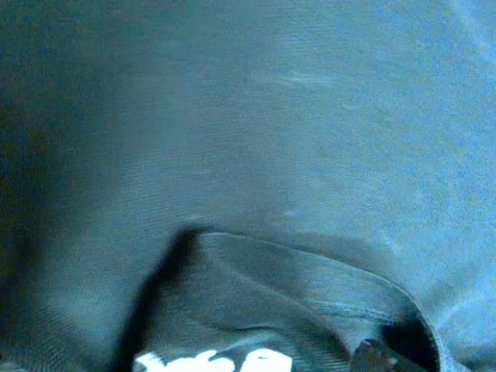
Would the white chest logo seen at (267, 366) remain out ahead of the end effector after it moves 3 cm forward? no
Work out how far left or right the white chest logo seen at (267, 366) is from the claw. 20 mm right
